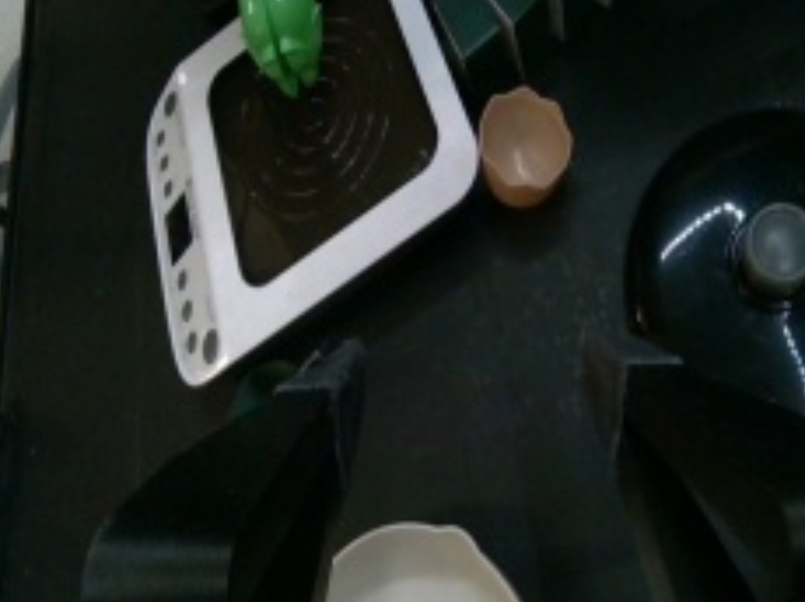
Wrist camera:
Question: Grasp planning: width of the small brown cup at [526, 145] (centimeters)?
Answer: 4

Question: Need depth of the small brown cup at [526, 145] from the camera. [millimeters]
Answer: 262

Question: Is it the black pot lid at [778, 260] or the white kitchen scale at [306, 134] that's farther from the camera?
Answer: white kitchen scale

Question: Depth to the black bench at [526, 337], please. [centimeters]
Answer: 26

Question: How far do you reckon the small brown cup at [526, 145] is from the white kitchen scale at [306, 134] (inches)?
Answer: 5

